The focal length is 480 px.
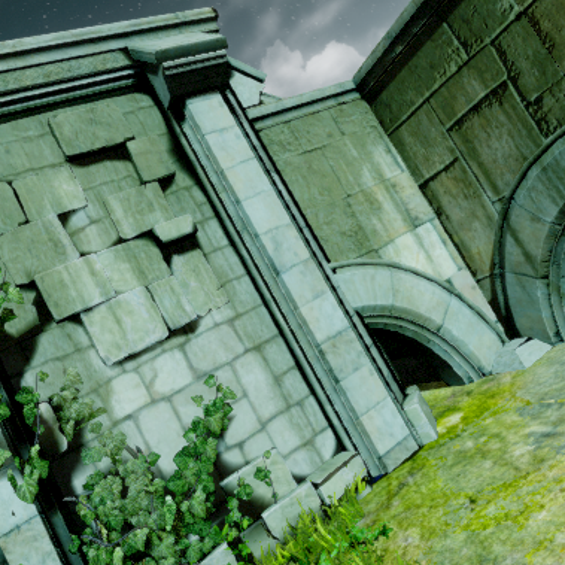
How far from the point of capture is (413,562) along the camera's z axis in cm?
375

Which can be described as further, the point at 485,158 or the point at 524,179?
the point at 485,158

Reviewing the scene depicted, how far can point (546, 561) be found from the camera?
303cm

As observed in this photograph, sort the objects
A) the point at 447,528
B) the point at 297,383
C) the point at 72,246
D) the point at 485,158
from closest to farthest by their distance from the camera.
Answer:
the point at 447,528, the point at 72,246, the point at 297,383, the point at 485,158

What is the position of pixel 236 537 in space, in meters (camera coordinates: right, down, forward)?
(-0.45, 2.42, 4.66)

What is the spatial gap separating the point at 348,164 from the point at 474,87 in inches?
76.6

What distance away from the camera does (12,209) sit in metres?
4.84

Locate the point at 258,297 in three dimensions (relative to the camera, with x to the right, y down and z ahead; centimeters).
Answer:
(-29, 16, 565)

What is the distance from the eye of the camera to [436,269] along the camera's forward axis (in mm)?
7134

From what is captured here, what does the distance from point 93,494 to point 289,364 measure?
2376 millimetres

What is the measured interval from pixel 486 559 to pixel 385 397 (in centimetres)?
222

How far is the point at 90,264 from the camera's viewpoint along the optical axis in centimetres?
494

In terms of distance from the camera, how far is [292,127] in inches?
271

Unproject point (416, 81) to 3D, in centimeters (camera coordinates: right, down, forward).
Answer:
(188, -286, 665)

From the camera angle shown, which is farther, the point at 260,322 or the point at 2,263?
the point at 260,322

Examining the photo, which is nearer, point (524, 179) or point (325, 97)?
point (524, 179)

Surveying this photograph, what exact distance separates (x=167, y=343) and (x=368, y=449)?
247 cm

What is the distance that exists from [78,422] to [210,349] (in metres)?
1.48

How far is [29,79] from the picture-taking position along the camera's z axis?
5.11 m

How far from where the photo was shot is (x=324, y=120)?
7144 millimetres

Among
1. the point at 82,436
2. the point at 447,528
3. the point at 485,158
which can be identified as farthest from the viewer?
the point at 485,158

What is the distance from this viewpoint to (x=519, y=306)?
670cm

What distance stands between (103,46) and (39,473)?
15.3ft
